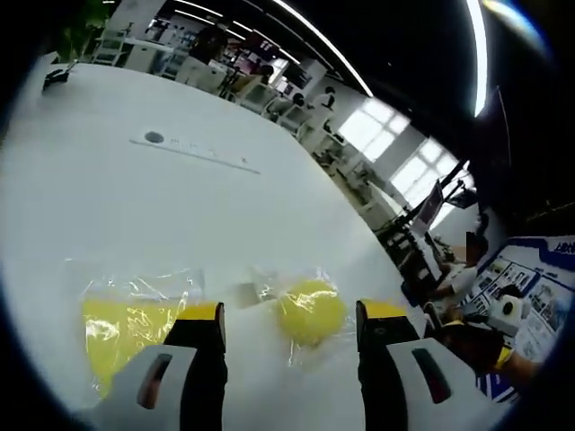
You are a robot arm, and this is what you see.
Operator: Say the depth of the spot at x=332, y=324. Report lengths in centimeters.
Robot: 19.1 cm.
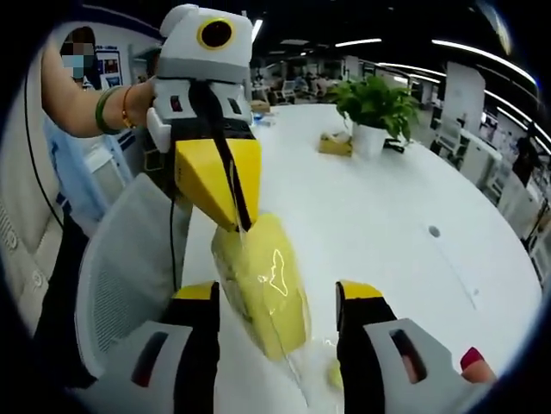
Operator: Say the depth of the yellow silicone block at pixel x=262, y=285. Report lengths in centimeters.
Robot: 8.2 cm.
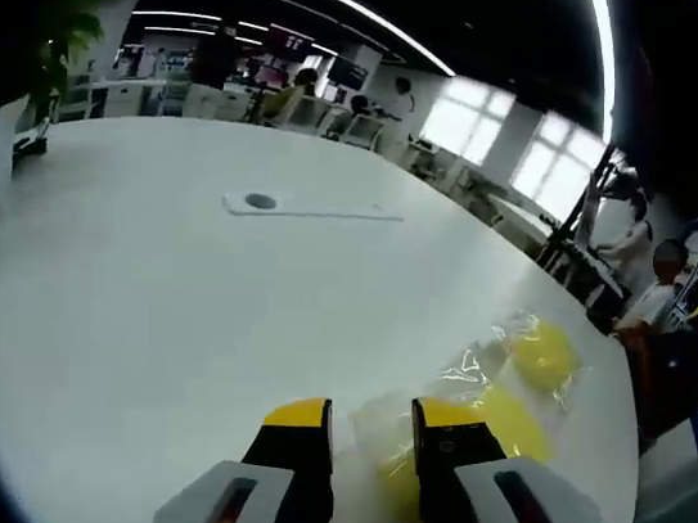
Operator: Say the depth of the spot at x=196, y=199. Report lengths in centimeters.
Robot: 27.8 cm.
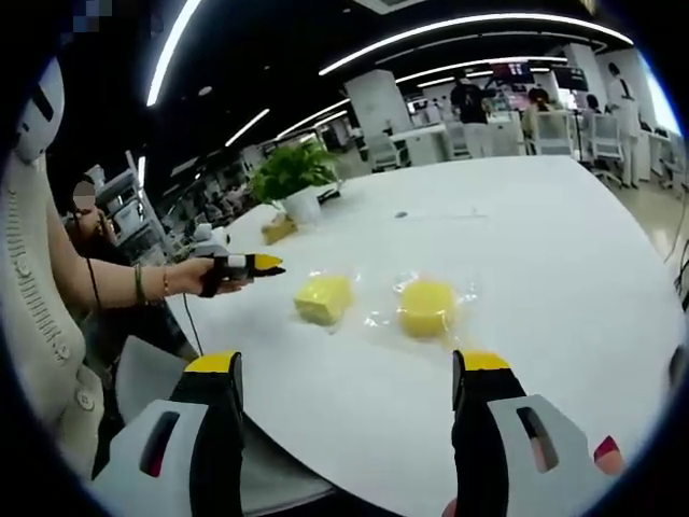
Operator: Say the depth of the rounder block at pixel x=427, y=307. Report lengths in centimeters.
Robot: 27.4 cm.
